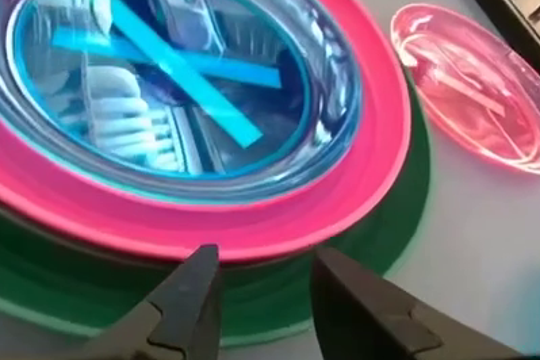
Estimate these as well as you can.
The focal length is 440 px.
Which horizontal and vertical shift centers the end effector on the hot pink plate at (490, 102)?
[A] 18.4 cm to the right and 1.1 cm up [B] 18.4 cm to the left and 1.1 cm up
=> A
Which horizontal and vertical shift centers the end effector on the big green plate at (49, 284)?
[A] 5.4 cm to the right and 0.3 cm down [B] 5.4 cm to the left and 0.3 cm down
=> B
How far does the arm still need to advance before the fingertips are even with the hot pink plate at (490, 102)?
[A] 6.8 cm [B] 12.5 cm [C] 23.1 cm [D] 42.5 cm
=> C
